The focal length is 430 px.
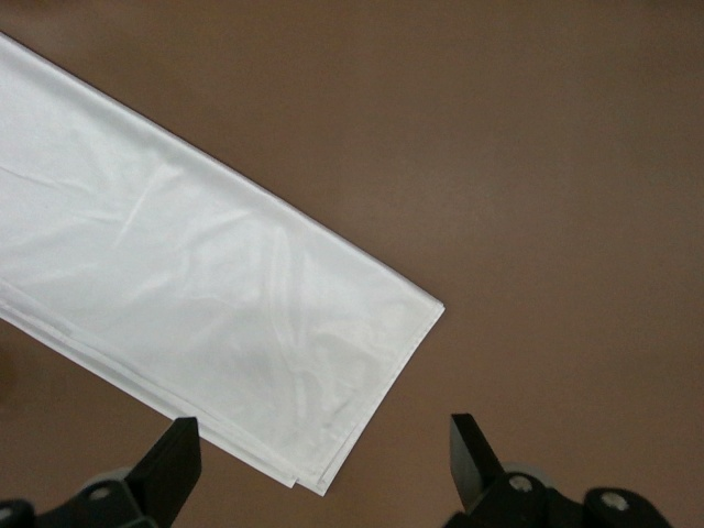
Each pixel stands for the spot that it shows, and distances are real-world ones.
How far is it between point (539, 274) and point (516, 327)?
0.271 ft

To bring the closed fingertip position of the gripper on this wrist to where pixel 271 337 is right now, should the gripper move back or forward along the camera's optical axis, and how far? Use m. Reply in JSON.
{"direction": "forward", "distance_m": 0.446}

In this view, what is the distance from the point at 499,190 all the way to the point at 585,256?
156 millimetres

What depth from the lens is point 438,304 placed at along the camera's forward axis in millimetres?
602

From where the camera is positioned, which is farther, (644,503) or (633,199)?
(633,199)

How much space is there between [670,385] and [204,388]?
677 millimetres

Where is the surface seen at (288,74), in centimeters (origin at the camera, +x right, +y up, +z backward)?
(-9.3, 26.9, -59.5)

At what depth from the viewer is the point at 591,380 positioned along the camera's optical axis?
61.4 centimetres

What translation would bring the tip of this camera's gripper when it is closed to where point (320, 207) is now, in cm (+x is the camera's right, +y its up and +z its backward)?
(-3.7, 14.2, -43.9)

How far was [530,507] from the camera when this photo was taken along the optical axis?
0.312 ft

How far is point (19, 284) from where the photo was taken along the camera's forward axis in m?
0.607

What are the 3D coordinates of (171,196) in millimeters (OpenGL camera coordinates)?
(-259, 98, -599)

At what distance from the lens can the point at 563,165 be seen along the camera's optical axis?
599 millimetres

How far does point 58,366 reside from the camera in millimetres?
612

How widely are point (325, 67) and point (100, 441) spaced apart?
0.629 metres

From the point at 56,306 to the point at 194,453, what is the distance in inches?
23.39

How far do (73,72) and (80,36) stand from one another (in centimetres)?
5.0

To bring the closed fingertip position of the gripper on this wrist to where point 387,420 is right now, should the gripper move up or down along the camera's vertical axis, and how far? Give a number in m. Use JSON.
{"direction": "down", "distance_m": 0.165}

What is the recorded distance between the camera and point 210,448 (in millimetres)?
618

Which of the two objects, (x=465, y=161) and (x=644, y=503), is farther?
(x=465, y=161)

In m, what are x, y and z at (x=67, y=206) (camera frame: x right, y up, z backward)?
(-0.408, 0.085, -0.599)

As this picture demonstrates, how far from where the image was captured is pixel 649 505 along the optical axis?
0.095 meters

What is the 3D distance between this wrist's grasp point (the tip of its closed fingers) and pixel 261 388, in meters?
0.480

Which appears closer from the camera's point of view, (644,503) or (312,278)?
(644,503)

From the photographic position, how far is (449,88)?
595 mm
